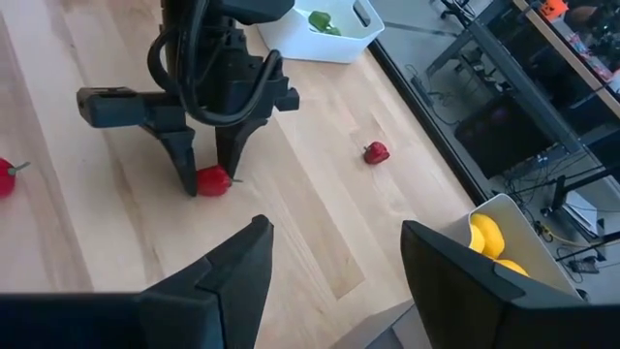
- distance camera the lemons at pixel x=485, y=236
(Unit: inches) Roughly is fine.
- 17 in
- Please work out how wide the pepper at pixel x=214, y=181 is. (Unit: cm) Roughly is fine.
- 3 cm
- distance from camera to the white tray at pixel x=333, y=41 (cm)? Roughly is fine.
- 48 cm
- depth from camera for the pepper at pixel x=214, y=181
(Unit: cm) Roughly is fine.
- 30 cm
